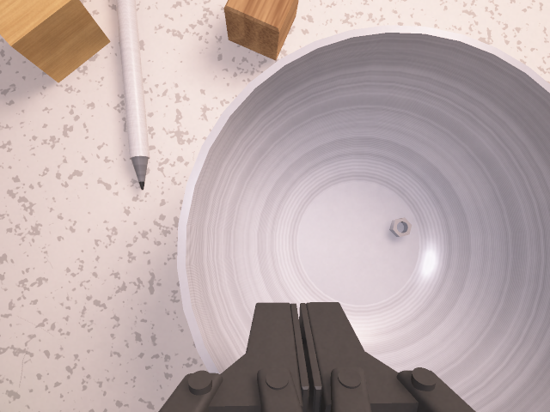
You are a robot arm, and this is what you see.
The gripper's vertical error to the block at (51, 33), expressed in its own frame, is 89 mm up.
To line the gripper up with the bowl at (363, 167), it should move 47 mm right and 21 mm up.
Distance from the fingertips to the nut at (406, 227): 115 mm.
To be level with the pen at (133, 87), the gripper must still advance 116 mm.
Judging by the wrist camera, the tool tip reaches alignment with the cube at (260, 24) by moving up.
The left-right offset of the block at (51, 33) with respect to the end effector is 111 mm left.
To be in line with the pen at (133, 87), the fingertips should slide 79 mm left.
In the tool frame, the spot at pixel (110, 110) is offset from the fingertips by 95 mm left, 52 mm up and 121 mm forward.
